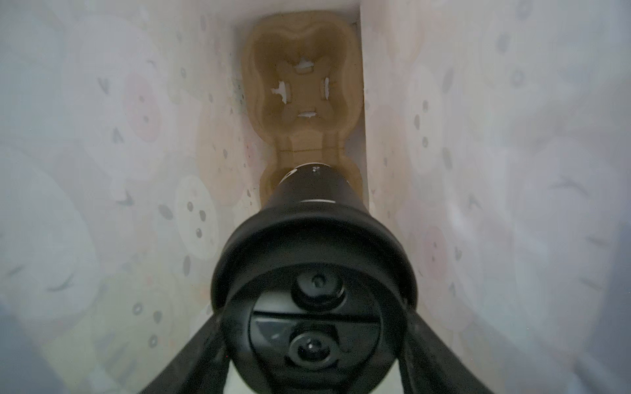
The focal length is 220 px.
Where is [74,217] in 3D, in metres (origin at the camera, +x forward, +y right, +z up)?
(0.073, -0.078, -0.009)

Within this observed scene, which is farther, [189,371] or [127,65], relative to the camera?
[127,65]

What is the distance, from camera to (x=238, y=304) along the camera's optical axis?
0.223 ft

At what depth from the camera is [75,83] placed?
0.087m

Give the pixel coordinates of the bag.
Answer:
[102, 171]

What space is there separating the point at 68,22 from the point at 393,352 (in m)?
0.159

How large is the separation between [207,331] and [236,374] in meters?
0.029

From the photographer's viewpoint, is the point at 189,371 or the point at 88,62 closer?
the point at 189,371

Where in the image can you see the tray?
(304,92)

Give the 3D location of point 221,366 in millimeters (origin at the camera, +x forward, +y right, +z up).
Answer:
(67, -27, -50)

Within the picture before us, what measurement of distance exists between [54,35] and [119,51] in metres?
0.024

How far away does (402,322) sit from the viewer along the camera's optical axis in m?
0.071

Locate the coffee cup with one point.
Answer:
(314, 211)

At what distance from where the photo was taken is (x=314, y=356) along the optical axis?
7.5 centimetres

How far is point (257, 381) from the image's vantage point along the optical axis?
0.076 m

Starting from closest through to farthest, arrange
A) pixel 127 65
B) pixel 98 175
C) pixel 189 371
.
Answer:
pixel 189 371, pixel 98 175, pixel 127 65

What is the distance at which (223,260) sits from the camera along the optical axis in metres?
0.075

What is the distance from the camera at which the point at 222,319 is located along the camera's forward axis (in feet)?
0.229

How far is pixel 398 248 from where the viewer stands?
0.246 ft

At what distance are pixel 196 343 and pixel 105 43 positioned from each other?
118 mm
